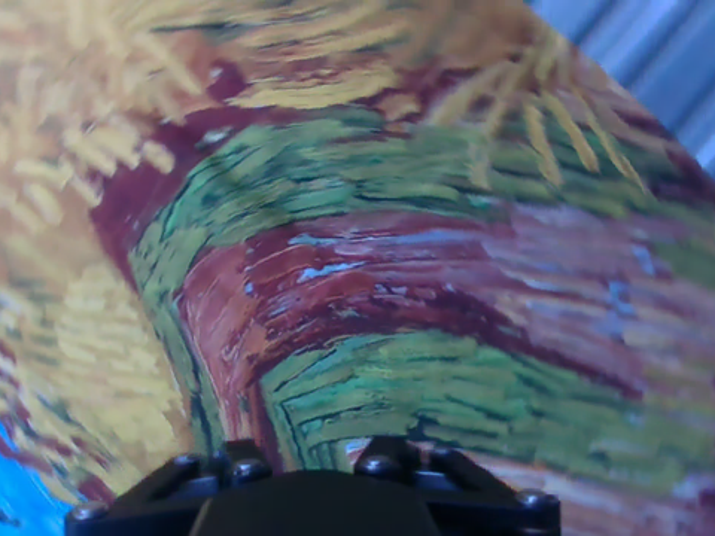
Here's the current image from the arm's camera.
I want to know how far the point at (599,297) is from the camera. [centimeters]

42.2 centimeters

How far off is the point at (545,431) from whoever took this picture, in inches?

16.6 inches

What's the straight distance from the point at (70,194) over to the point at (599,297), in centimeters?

33.7 centimeters

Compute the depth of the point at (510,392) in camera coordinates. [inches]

16.6 inches

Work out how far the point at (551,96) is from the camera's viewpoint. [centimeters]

42.4 centimeters

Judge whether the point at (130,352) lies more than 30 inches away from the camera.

no

